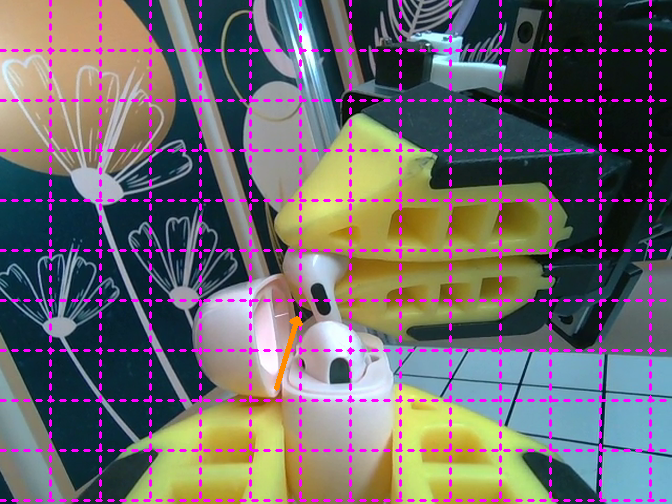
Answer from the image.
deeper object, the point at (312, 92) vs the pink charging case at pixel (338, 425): The point at (312, 92)
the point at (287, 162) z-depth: 28.9 inches
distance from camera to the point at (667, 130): 3.5 inches
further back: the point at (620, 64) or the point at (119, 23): The point at (119, 23)
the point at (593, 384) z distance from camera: 21.0 inches
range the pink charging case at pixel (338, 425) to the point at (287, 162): 27.6 inches
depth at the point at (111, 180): 19.2 inches
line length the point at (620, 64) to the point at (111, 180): 20.2 inches
